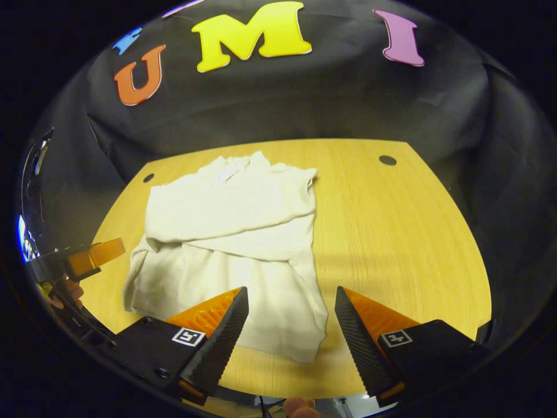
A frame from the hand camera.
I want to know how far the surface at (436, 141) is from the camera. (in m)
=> The surface at (436, 141) sits about 0.477 meters away.
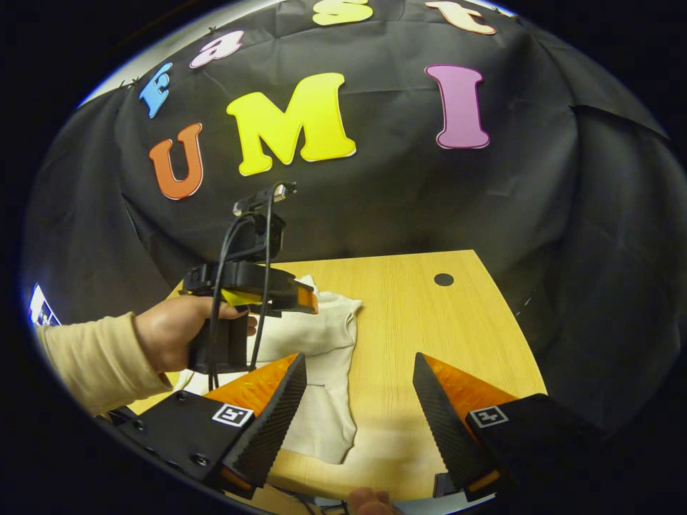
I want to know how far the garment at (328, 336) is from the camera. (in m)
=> The garment at (328, 336) sits about 0.458 meters away.
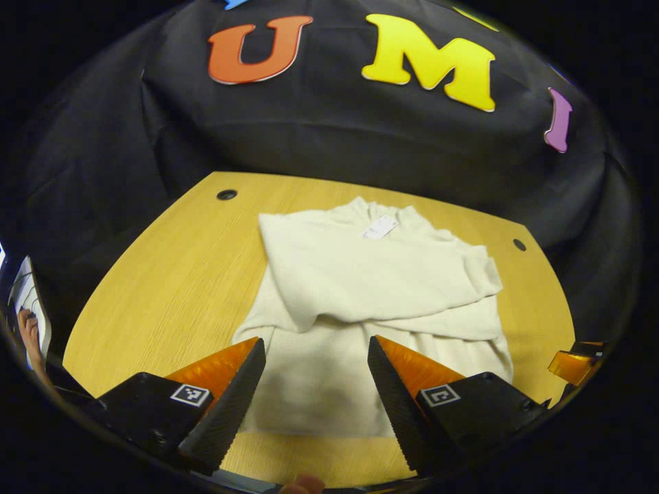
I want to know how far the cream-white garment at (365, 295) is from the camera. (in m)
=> The cream-white garment at (365, 295) sits about 0.283 meters away.
